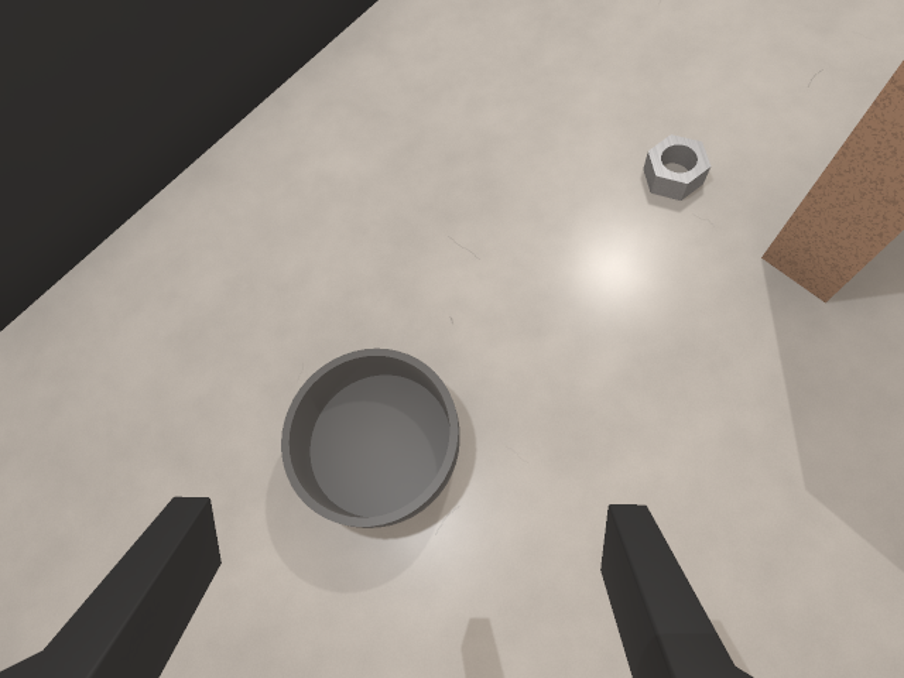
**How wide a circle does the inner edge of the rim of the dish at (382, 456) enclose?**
81 mm

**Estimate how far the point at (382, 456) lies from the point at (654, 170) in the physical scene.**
228 mm

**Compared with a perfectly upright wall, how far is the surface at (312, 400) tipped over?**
5°

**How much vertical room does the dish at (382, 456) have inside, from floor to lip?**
24 mm

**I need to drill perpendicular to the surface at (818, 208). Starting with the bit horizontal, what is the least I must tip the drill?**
0°

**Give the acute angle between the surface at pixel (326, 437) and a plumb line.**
90°

